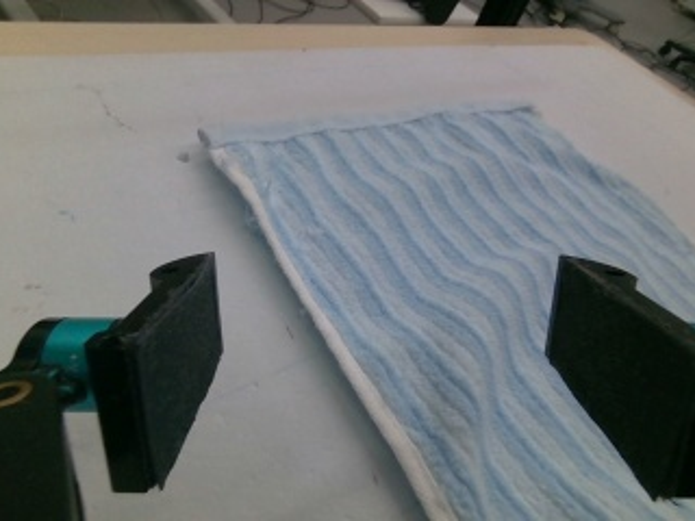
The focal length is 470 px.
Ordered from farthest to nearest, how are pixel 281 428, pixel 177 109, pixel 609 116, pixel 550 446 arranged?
1. pixel 609 116
2. pixel 177 109
3. pixel 550 446
4. pixel 281 428

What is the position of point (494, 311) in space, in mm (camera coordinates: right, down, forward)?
(65, 23, 210)

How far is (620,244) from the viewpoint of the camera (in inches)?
10.86

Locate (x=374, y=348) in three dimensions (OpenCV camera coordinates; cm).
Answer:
(1.0, 3.3, 17.9)

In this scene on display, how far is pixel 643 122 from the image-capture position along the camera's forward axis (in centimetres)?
41.8

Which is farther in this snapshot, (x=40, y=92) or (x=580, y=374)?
(x=40, y=92)

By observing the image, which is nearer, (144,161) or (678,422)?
(678,422)

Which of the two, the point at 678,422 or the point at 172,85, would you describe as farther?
the point at 172,85

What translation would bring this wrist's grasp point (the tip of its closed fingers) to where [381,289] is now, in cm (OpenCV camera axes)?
(0.7, 0.5, 8.6)

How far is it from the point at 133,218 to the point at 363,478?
13.0 cm

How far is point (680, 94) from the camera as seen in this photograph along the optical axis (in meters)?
0.506

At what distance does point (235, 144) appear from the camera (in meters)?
0.234

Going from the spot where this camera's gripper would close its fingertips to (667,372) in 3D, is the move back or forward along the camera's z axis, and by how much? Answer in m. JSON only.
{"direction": "back", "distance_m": 0.042}

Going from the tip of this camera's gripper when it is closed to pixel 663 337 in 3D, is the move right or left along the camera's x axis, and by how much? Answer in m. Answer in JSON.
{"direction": "right", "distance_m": 0.041}

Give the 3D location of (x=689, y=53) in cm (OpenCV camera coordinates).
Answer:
(209.2, -127.0, 290.0)

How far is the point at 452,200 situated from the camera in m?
0.256

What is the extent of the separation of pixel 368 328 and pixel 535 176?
0.177m

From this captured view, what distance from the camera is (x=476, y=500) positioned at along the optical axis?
0.151 meters

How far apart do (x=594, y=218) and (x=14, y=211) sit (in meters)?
0.296

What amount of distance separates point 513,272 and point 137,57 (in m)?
0.234

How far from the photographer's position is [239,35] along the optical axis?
311mm

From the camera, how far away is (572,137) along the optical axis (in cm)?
35.4

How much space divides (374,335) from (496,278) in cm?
7.6

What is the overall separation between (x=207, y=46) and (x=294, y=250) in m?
0.171

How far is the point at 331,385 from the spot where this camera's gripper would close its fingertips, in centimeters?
6.3

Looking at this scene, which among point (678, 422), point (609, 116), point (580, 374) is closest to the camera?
point (678, 422)

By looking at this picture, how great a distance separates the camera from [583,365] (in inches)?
3.64
